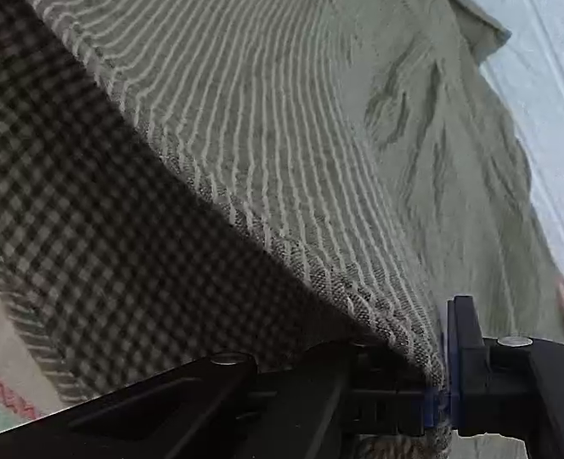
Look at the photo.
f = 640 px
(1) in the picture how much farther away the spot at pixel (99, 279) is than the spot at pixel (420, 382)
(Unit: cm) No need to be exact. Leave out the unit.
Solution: 9
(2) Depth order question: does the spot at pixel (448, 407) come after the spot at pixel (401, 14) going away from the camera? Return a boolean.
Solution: False
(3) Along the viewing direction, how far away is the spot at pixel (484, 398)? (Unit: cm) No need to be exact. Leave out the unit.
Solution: 9
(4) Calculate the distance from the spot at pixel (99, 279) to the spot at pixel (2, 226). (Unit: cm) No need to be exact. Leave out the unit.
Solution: 3
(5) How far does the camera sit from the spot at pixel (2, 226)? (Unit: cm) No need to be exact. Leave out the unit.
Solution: 18
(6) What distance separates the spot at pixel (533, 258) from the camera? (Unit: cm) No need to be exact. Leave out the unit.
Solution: 54
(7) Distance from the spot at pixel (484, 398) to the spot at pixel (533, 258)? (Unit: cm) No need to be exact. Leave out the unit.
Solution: 49
